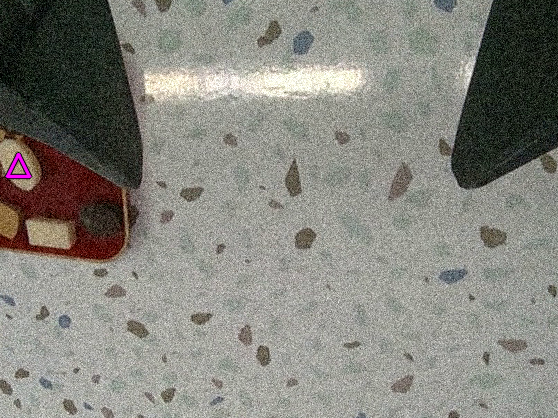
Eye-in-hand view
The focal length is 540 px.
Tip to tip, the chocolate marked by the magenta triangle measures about 40 millimetres.
